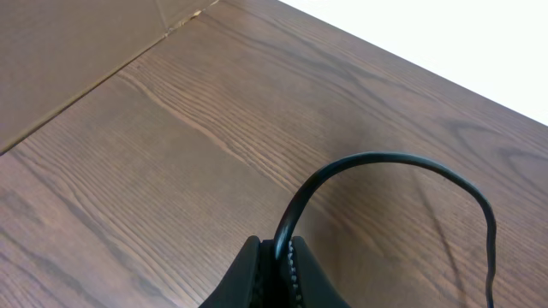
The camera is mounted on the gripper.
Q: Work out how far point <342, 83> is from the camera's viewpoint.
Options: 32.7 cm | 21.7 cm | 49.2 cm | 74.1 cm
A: 49.2 cm
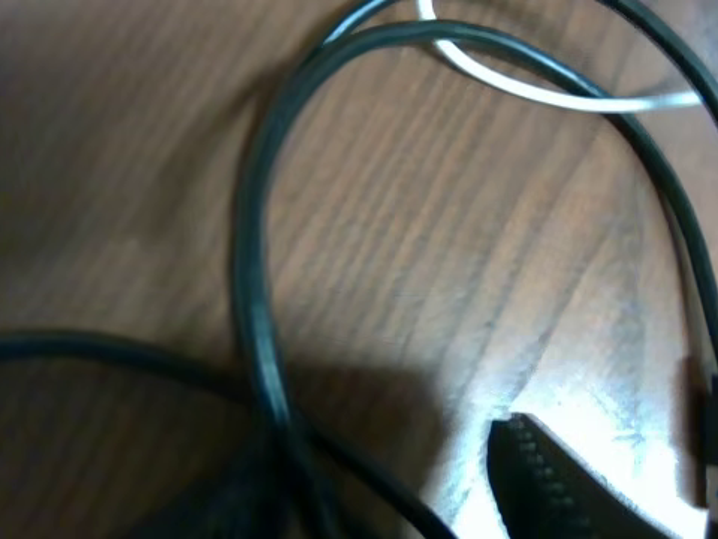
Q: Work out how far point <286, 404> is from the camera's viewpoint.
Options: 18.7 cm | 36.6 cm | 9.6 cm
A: 9.6 cm
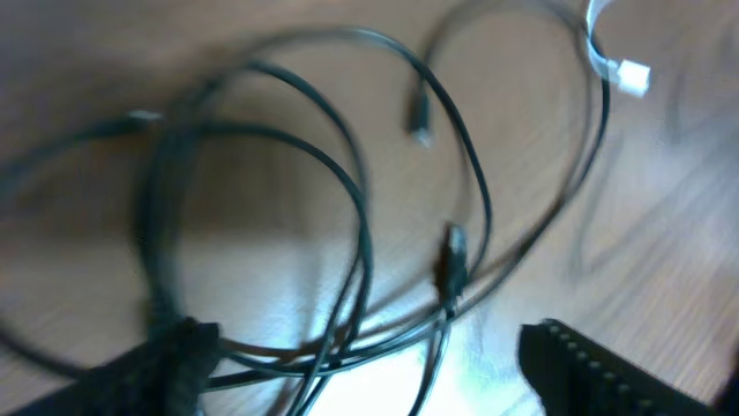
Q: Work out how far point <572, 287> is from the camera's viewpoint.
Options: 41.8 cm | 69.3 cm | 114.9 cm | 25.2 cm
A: 25.2 cm
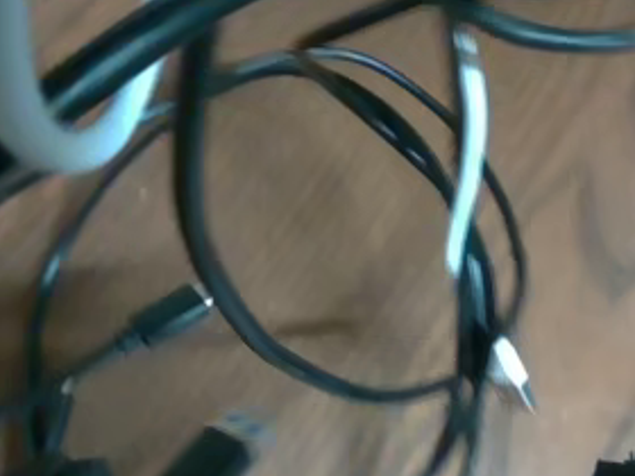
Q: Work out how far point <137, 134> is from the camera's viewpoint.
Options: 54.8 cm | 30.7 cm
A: 30.7 cm
